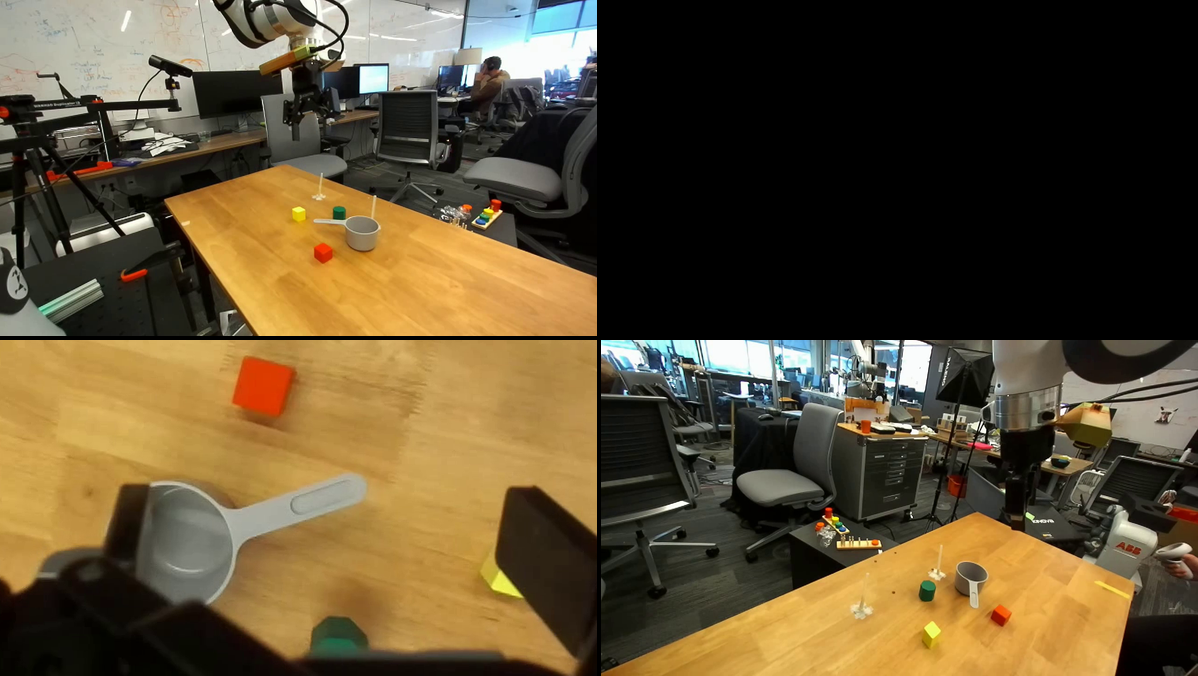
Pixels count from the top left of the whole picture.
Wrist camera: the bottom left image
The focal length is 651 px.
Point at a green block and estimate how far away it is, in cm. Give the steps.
Location: (338, 634)
Edges: (311, 636), (366, 636)
Size in the image = 366 - 311 = 55 px
Physical size ≈ 3.8 cm
Distance = focal length · physical size / size in the image = 651 · 3.8 / 55 = 45.0 cm
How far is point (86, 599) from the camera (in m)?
0.107
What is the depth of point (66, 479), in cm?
48.6
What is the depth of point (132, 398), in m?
0.470
